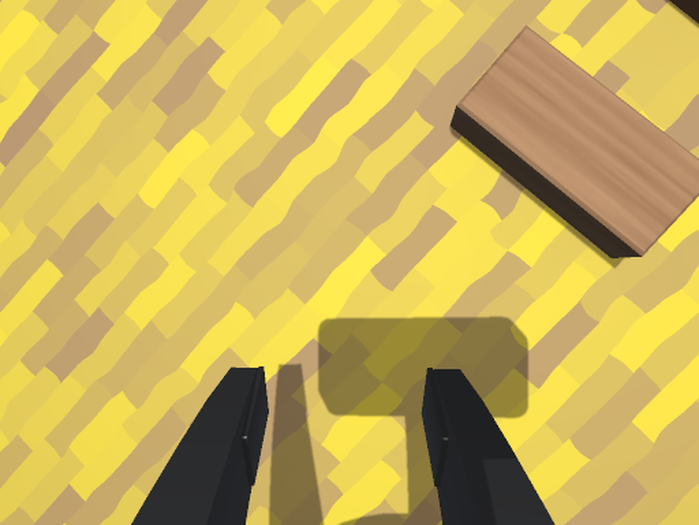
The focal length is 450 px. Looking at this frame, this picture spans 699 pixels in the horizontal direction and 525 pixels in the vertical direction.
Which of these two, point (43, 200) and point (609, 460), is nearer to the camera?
point (609, 460)

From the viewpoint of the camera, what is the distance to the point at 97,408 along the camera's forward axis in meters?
0.168

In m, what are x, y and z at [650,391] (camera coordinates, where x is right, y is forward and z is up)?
(0.097, 0.145, -0.042)

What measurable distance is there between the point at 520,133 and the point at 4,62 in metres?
0.194

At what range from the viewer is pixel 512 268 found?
5.93 inches

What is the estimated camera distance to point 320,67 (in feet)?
0.524

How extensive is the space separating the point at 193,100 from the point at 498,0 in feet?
0.371

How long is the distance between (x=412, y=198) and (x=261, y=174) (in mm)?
55

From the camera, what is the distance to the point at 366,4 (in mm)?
158

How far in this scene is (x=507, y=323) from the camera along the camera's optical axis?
150mm

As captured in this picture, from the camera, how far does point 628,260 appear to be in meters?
0.146

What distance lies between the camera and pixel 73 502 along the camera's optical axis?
0.169 metres

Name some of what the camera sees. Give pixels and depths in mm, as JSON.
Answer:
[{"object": "block", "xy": [578, 146], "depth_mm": 128}]

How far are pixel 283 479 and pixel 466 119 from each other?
136 mm

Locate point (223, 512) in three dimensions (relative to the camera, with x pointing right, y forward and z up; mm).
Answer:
(-23, 82, -46)

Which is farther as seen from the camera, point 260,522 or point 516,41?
point 260,522

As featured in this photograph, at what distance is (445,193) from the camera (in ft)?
0.504
